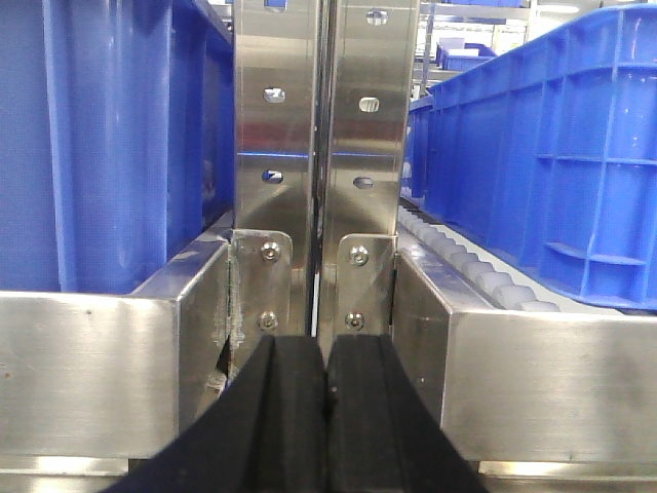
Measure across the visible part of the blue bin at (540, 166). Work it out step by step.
True size: about 15.7 cm
Opposite edges: (540, 38), (540, 280)
Size in the image = 280 - 38 = 242 px
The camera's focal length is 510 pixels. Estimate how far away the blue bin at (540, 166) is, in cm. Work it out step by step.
Depth = focal length * true size / size in the image = 510 * 15.7 / 242 = 33.1 cm
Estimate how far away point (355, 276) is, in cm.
33.2
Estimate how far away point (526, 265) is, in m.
0.346
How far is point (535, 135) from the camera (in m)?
0.342
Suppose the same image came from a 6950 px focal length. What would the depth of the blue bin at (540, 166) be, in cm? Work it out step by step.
Depth = focal length * true size / size in the image = 6950 * 15.7 / 242 = 450.9 cm
